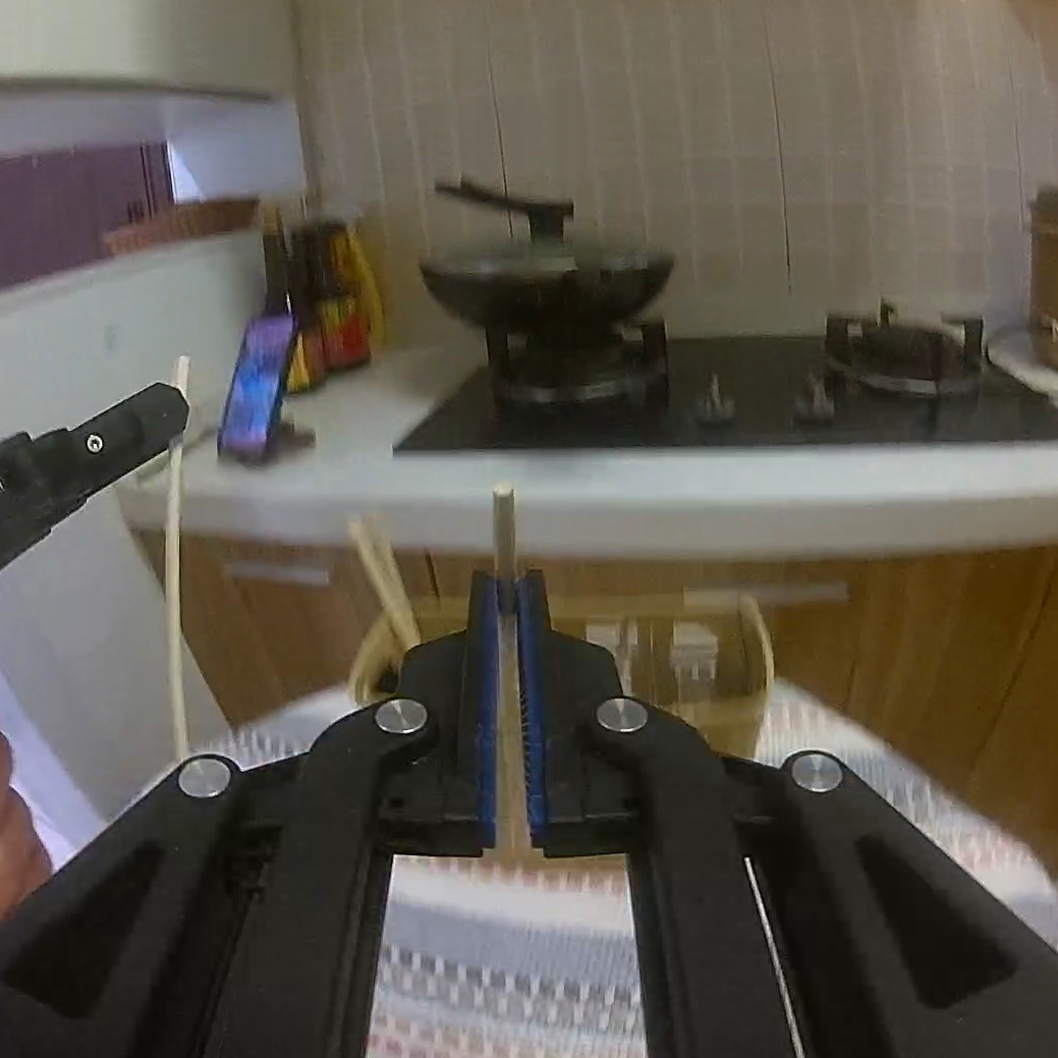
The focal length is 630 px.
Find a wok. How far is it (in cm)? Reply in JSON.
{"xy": [551, 287], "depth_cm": 60.3}
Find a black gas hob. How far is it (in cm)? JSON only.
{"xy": [761, 411], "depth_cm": 58.5}
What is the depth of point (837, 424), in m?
0.54
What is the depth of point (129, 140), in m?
0.91
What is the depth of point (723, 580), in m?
0.48
